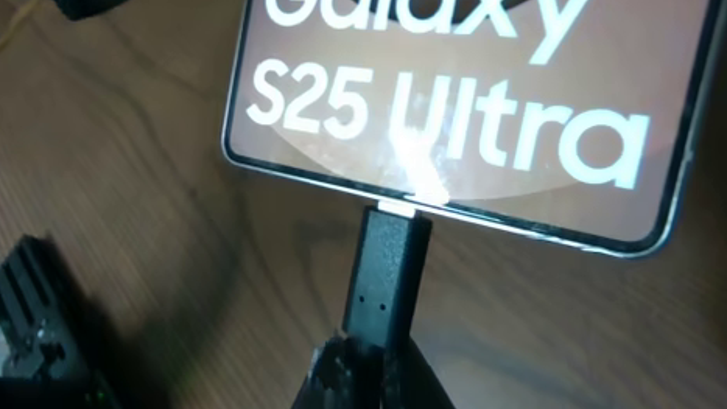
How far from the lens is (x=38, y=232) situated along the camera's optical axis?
47.0 centimetres

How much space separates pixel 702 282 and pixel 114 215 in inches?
16.54

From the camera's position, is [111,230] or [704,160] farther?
[111,230]

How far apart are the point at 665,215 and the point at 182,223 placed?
1.215 feet

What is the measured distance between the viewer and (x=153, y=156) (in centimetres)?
43.4

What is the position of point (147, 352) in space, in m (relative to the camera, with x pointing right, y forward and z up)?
(-0.156, 0.362, -0.107)

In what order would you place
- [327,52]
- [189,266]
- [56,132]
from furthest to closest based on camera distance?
[56,132] → [189,266] → [327,52]

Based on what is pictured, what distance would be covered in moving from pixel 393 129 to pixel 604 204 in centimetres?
3.4

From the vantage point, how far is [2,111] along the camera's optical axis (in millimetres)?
586

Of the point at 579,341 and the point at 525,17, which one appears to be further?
the point at 579,341

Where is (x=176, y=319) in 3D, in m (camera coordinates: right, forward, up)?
(-0.134, 0.360, -0.082)

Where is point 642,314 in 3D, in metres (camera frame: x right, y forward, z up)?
(0.131, 0.240, -0.052)

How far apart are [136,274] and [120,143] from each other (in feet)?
0.453

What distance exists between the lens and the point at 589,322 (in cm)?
24.8

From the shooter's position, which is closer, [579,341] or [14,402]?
[579,341]

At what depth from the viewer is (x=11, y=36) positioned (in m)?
0.647

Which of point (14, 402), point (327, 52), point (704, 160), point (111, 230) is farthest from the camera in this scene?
point (111, 230)

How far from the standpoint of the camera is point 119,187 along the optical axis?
44.0 cm

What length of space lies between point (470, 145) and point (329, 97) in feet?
0.087

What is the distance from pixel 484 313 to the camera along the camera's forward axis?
271 mm

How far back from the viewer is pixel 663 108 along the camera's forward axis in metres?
0.069

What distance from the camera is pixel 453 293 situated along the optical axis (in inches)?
11.09

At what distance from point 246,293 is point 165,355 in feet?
0.250
